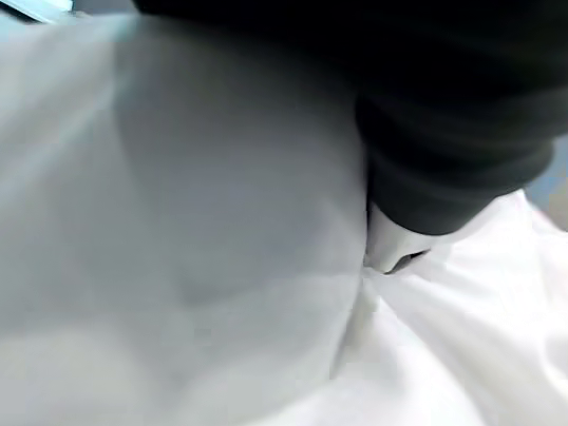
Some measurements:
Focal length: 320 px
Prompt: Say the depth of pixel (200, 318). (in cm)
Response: 10 centimeters

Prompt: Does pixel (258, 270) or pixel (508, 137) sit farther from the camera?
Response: pixel (258, 270)

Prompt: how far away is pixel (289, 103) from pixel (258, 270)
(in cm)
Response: 5 centimeters

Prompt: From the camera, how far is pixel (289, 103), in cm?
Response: 10 centimeters

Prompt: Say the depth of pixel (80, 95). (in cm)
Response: 11 centimeters

